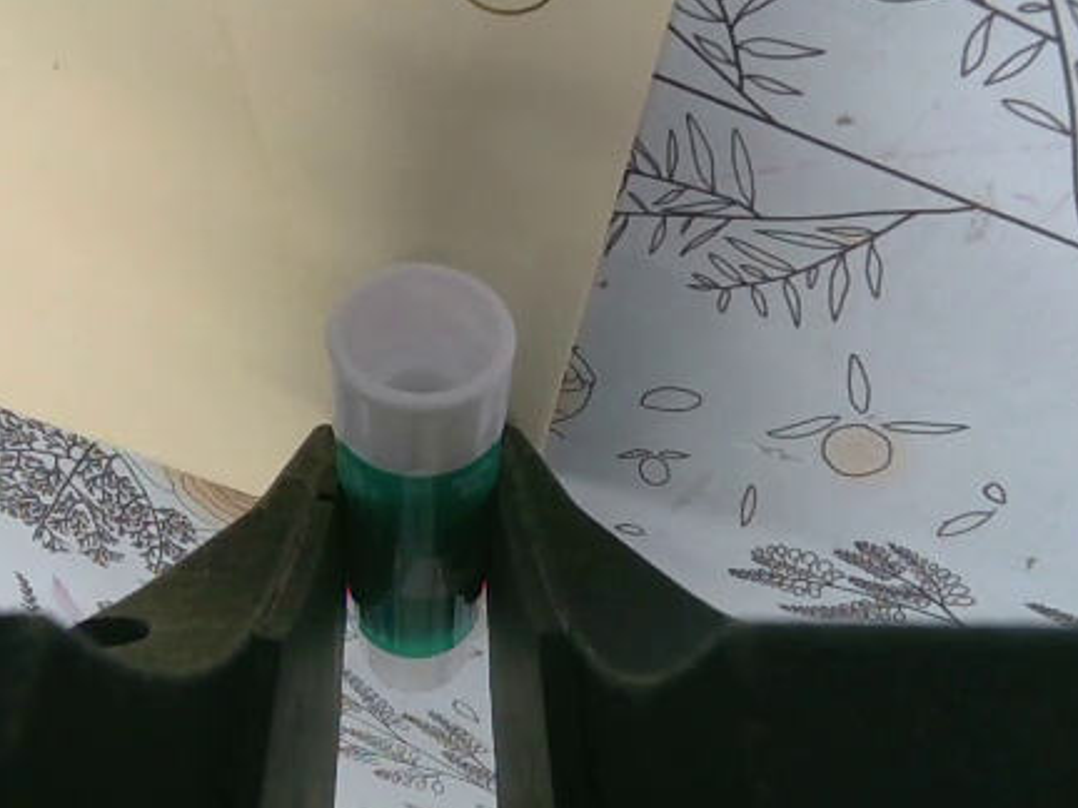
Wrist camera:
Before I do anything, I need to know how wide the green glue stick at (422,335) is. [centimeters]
1.8

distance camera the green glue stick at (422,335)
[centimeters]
10.2

